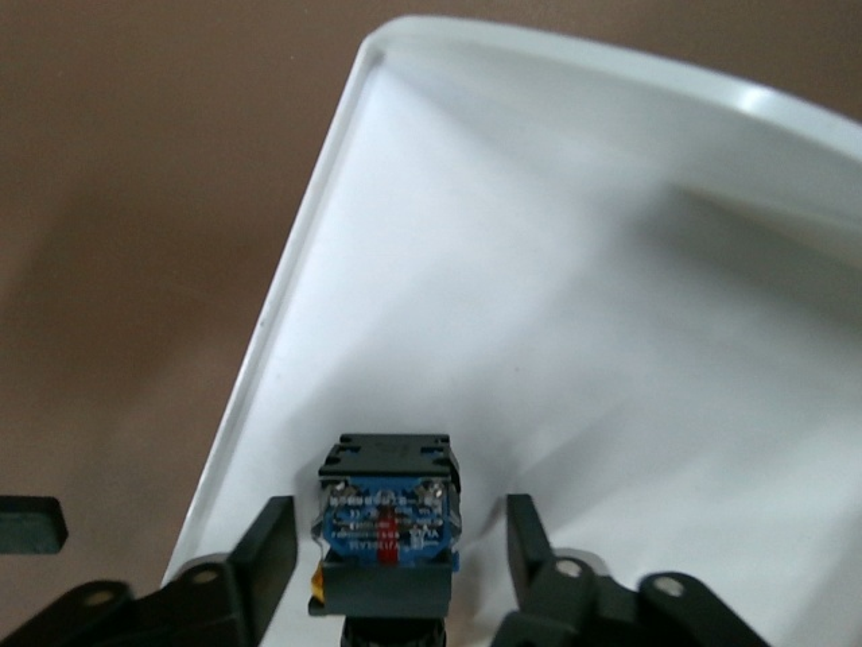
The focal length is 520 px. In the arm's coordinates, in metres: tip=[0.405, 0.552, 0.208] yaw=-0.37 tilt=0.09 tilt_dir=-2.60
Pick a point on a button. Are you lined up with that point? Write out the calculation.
Button: pixel (388, 519)
Going straight down, the gripper lands at: (400, 515)
Error right in the image: about 0.001 m
Error up in the image: about 0.020 m
Image right, in the arm's axes = (cos(yaw), sin(yaw)) = (cos(-0.37), sin(-0.37)) = (0.932, -0.362)
Image up, in the arm's axes = (-sin(yaw), cos(yaw)) = (0.362, 0.932)
Move = error right * image right + error up * image up = 0.001 * (0.932, -0.362) + 0.020 * (0.362, 0.932) = (0.008, 0.018) m
Goal = tip + move = (0.405, 0.552) + (0.008, 0.018) = (0.413, 0.570) m
Distance to move = sqrt(0.008^2 + 0.018^2) = 0.01970 m
Lined up (within 0.02 m)? 0.01970 < 0.02, so yes
